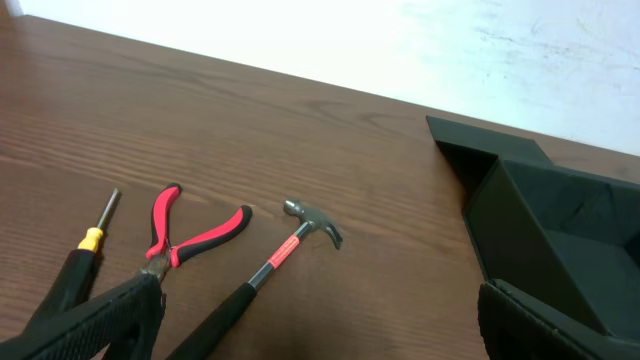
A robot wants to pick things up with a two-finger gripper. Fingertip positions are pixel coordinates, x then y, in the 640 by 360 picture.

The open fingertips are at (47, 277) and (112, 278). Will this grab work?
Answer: Yes

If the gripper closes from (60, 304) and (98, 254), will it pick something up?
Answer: No

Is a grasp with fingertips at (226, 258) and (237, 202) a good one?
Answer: No

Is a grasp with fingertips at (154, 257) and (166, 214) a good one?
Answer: No

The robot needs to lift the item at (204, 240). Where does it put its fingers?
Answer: [[145, 205], [232, 247]]

